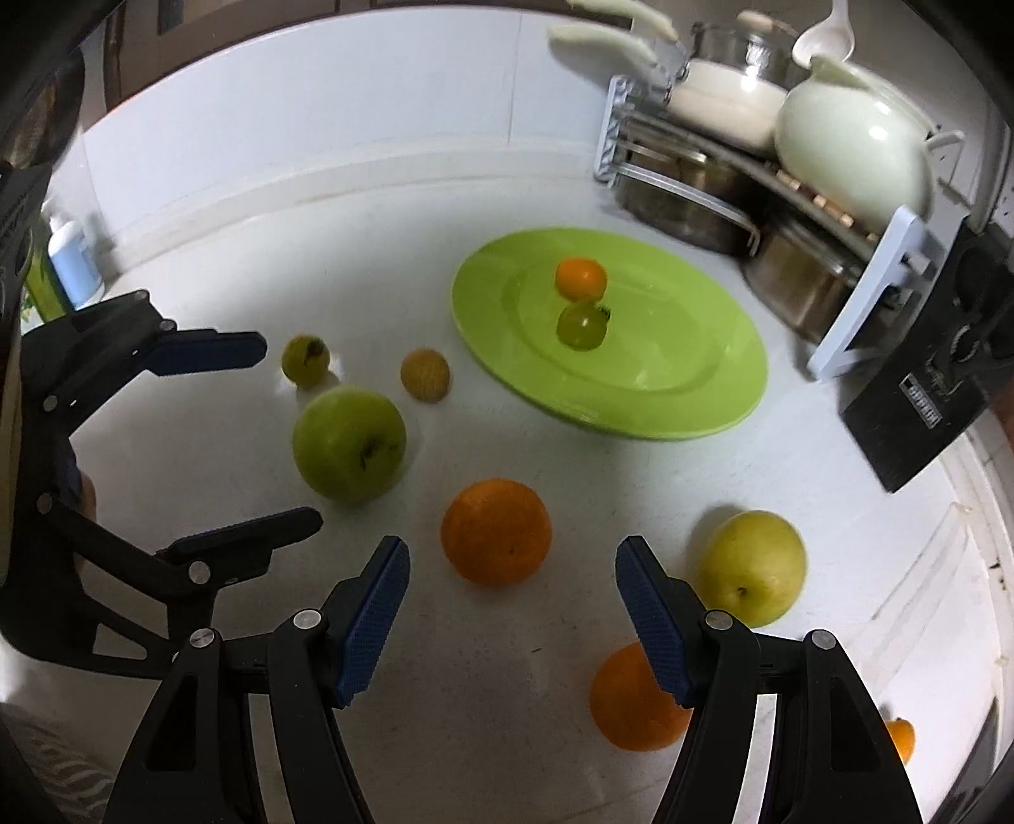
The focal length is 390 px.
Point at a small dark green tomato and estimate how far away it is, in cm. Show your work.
Location: (582, 324)
Edge pixels: (559, 317), (605, 333)
Span in pixels = sqrt((605 - 559)^2 + (333 - 317)^2) = 49 px
Real span ≈ 2.9 cm
Distance from the camera = focal length * real span / span in pixels = 390 * 2.9 / 49 = 23.1 cm
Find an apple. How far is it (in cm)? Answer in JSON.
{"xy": [350, 436], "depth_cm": 13.9}
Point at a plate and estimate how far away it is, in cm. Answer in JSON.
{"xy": [677, 367], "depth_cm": 23.1}
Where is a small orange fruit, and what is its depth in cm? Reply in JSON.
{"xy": [639, 716], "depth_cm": 9.6}
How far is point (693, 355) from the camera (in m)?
0.240
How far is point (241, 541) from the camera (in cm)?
9.4
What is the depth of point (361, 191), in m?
0.389
